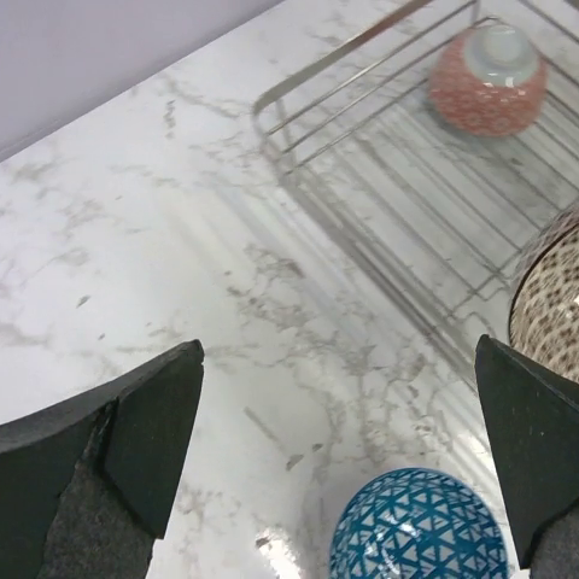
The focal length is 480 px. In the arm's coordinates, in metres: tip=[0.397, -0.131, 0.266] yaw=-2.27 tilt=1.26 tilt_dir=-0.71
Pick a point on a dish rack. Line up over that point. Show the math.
Dish rack: pixel (431, 205)
Going straight down, the gripper lands at: (335, 428)
Gap right in the picture: about 0.092 m
Gap up in the picture: about 0.208 m
Picture right, in the arm's axes = (cos(yaw), sin(yaw)) = (cos(-2.27), sin(-2.27)) = (-0.644, -0.765)
Picture up, in the arm's axes = (-sin(yaw), cos(yaw)) = (0.765, -0.644)
Move = gap right * picture right + gap up * picture up = 0.092 * (-0.644, -0.765) + 0.208 * (0.765, -0.644) = (0.100, -0.204) m
Target = tip + move = (0.397, -0.131) + (0.100, -0.204) = (0.497, -0.335) m
Length of the move = sqrt(0.100^2 + (-0.204)^2) = 0.227 m
Lined up before the move (within 0.02 m)? 0.227 >= 0.02, so no
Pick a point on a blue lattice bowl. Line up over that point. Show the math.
Blue lattice bowl: pixel (415, 524)
Going straight down, the gripper lands at: (335, 428)
Gap right in the picture: about 0.050 m
Gap up in the picture: about -0.065 m
Picture right, in the arm's axes = (cos(yaw), sin(yaw)) = (cos(-2.27), sin(-2.27)) = (-0.644, -0.765)
Picture up, in the arm's axes = (-sin(yaw), cos(yaw)) = (0.765, -0.644)
Move = gap right * picture right + gap up * picture up = 0.050 * (-0.644, -0.765) + (-0.065) * (0.765, -0.644) = (-0.082, 0.004) m
Target = tip + move = (0.397, -0.131) + (-0.082, 0.004) = (0.315, -0.127) m
Length of the move = sqrt((-0.082)^2 + 0.004^2) = 0.082 m
Lined up before the move (within 0.02 m)? 0.082 >= 0.02, so no
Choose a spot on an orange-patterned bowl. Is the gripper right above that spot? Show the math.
Orange-patterned bowl: pixel (487, 77)
Going straight down, the gripper lands at: (335, 428)
Gap right in the picture: about 0.135 m
Gap up in the picture: about 0.294 m
Picture right, in the arm's axes = (cos(yaw), sin(yaw)) = (cos(-2.27), sin(-2.27)) = (-0.644, -0.765)
Picture up, in the arm's axes = (-sin(yaw), cos(yaw)) = (0.765, -0.644)
Move = gap right * picture right + gap up * picture up = 0.135 * (-0.644, -0.765) + 0.294 * (0.765, -0.644) = (0.138, -0.293) m
Target = tip + move = (0.397, -0.131) + (0.138, -0.293) = (0.535, -0.424) m
Length of the move = sqrt(0.138^2 + (-0.293)^2) = 0.324 m
Lined up (within 0.02 m)? 0.324 >= 0.02, so no
